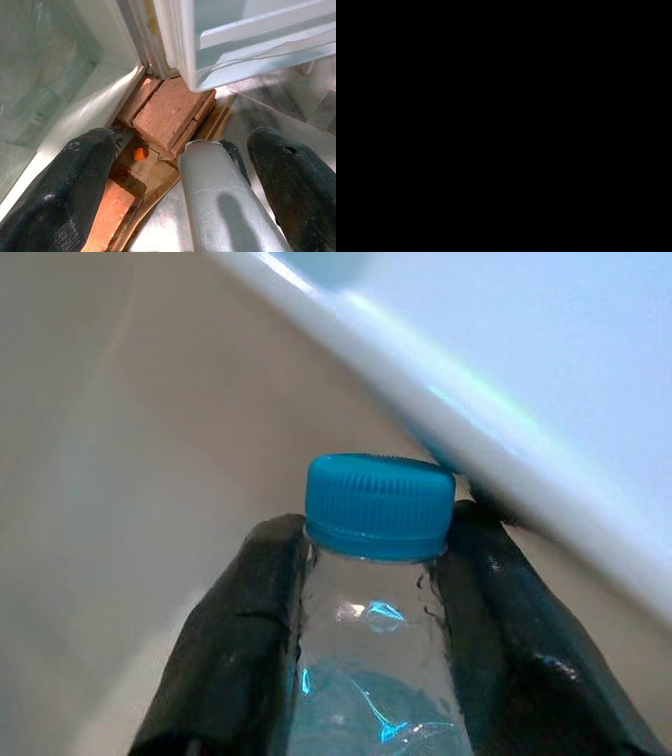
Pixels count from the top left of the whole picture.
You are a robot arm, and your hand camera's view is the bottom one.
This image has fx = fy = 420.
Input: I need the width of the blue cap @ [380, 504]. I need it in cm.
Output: In reality, the blue cap @ [380, 504] is 1.9 cm wide.
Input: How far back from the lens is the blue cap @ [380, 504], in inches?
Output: Relative to the camera, the blue cap @ [380, 504] sits at a depth of 2.8 in.
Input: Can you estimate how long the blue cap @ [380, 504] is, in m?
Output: The longest visible dimension of the blue cap @ [380, 504] is 0.027 m.
